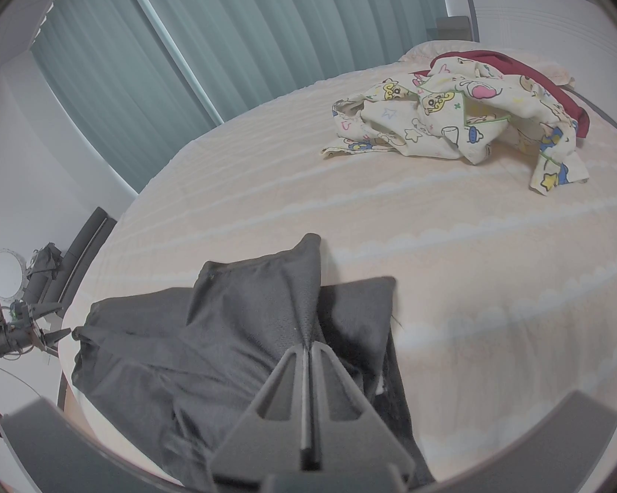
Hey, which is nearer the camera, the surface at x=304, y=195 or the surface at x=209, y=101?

surface at x=304, y=195

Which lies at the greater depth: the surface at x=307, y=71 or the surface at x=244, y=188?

surface at x=307, y=71

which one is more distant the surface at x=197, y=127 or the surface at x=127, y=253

surface at x=197, y=127

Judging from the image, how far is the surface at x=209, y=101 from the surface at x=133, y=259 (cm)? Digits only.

142.9

